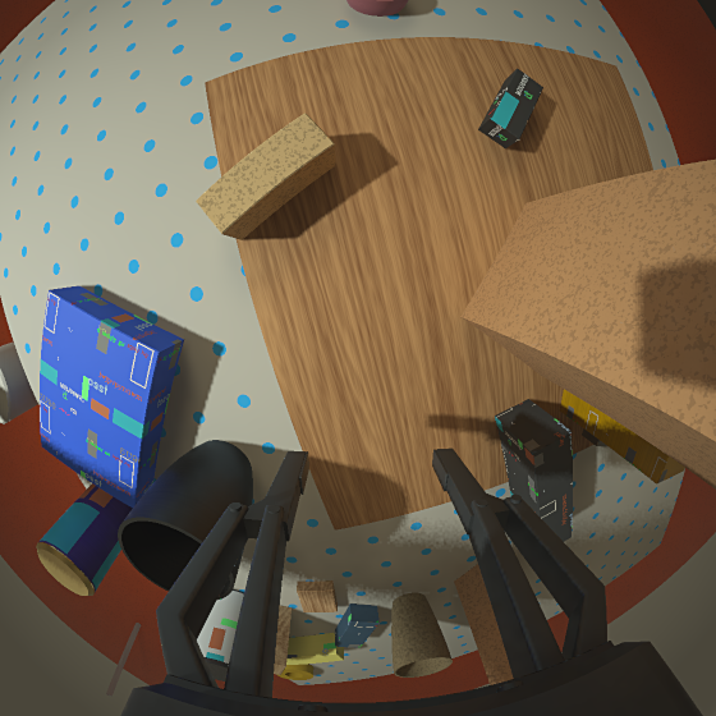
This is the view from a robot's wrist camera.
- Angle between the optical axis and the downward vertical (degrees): 15 deg
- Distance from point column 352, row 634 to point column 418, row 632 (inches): 4 inches
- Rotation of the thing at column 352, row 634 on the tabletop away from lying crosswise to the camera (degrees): 74 deg
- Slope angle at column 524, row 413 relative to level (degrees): 90 deg
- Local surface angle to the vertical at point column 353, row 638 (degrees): 90 deg
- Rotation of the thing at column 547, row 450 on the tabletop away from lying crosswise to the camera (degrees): 68 deg
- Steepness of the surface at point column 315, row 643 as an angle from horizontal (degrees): 90 deg
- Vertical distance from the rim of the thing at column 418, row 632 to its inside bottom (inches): 4 inches
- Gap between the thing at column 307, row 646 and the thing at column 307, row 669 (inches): 3 inches
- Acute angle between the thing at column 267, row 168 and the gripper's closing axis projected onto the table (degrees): 38 deg
